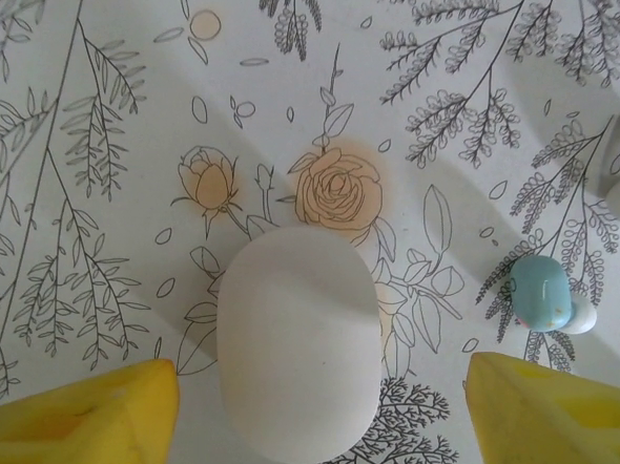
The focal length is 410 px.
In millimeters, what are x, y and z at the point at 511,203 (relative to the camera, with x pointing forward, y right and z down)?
(122, 61, -9)

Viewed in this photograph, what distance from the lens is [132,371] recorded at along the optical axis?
3.30 inches

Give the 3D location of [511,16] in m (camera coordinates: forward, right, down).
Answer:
(0.121, 0.061, -0.065)

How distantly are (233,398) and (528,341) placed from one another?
8.8 centimetres

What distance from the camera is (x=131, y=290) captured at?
12.5 cm

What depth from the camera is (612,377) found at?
12.3cm

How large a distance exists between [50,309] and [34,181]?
0.039 meters

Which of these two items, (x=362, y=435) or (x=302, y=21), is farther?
(x=302, y=21)

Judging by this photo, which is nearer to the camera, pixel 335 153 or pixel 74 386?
pixel 74 386

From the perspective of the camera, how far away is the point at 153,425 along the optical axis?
84mm

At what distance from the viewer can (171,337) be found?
125mm

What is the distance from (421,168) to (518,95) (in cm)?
3.7

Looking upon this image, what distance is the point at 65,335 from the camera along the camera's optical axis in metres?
0.125

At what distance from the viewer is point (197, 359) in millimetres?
125

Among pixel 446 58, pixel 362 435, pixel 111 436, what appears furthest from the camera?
pixel 446 58

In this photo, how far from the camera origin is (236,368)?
0.334ft

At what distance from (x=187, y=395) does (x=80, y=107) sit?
0.093 meters

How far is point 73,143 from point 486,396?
0.131 m

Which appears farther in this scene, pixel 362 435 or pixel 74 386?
pixel 362 435

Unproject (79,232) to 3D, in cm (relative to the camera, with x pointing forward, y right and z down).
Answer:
(12.5, -7.0, 0.0)

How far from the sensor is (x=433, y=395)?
12.4cm

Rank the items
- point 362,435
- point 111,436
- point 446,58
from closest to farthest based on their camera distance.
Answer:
point 111,436 < point 362,435 < point 446,58

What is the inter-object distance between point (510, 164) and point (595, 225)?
0.105ft
